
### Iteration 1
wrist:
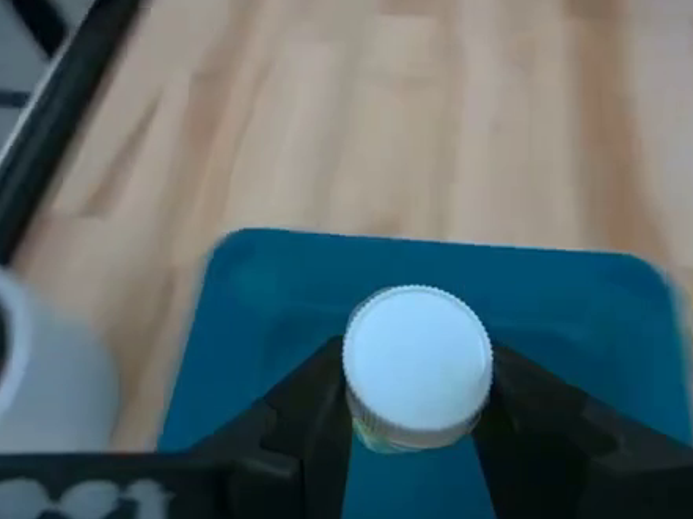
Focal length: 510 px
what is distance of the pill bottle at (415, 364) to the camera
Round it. 0.09 meters
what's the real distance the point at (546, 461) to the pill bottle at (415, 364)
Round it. 0.03 meters

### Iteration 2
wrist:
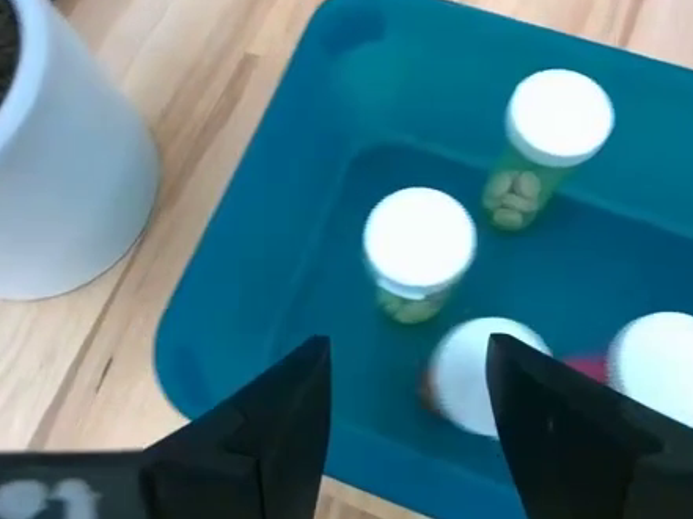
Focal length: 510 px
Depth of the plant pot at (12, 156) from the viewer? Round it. 0.14 meters
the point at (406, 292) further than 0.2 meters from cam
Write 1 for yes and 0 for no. 0
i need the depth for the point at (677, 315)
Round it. 0.11 meters
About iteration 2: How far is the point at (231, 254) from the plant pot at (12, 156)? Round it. 0.06 meters
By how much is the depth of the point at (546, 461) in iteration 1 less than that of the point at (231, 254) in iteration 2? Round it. 0.07 meters
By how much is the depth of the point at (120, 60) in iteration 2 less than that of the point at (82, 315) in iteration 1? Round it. 0.05 meters
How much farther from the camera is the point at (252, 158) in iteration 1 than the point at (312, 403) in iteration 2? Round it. 0.23 meters
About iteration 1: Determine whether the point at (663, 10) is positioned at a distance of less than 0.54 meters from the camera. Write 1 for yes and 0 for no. 1
